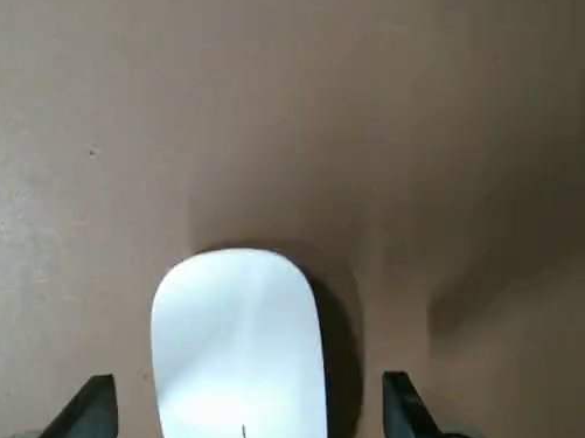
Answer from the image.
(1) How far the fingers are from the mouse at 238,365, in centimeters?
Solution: 0.9
